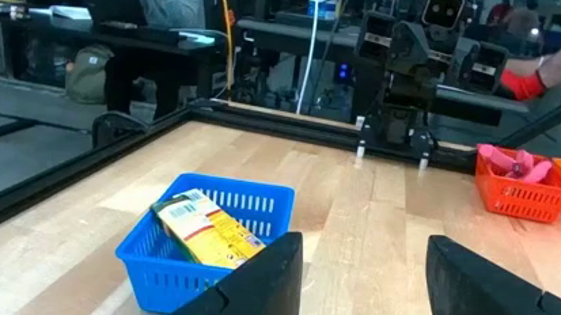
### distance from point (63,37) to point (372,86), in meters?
1.768 m

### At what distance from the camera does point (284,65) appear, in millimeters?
1350 mm

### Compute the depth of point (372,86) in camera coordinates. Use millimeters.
1134 mm

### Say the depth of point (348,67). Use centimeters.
115.9 cm

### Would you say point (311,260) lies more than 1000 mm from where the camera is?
No

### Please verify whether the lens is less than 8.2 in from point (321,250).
No

